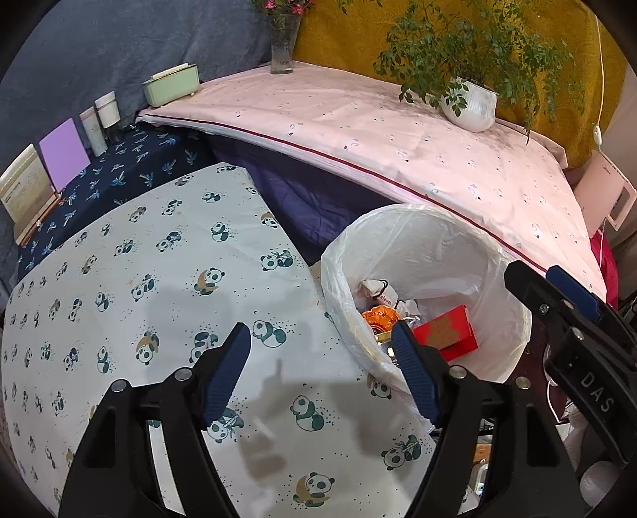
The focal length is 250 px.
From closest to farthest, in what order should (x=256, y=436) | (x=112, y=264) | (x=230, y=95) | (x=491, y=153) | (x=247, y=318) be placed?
(x=256, y=436)
(x=247, y=318)
(x=112, y=264)
(x=491, y=153)
(x=230, y=95)

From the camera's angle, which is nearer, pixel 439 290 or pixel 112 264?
pixel 112 264

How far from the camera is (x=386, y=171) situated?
12.70 inches

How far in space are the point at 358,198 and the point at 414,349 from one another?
51.6 cm

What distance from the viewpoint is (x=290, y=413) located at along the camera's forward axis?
0.170 meters

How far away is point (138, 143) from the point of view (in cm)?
56.0

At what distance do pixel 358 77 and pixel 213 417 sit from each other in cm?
106.3

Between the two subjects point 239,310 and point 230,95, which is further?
point 230,95

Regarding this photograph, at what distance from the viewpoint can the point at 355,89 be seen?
2.017ft

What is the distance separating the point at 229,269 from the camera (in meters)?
0.255

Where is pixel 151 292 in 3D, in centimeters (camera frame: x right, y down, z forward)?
(-19.2, 3.8, 23.0)

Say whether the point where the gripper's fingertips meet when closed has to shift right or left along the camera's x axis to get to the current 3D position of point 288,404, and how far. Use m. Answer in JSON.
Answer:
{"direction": "left", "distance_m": 0.025}

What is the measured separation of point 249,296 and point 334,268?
0.089 m

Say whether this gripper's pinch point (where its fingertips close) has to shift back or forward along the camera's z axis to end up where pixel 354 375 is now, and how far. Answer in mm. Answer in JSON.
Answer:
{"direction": "forward", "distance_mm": 60}

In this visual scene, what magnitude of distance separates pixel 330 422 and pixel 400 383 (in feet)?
0.215

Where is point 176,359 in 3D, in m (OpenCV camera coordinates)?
(-0.135, 0.095, 0.189)

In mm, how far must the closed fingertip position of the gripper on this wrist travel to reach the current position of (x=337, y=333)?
91

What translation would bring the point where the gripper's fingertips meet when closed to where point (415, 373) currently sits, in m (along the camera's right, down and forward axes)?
(0.037, 0.009, -0.050)

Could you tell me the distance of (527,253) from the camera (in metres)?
0.250

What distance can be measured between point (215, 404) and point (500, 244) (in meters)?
0.358

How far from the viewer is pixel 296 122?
0.382 metres

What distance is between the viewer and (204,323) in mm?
215

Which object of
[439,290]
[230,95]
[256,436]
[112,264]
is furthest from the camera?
[230,95]

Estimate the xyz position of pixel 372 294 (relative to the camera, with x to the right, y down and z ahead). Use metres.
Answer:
(0.085, 0.058, 0.387)

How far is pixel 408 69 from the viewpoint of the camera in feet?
1.384

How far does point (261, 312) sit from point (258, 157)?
21.48 inches

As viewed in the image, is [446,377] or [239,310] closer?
[446,377]
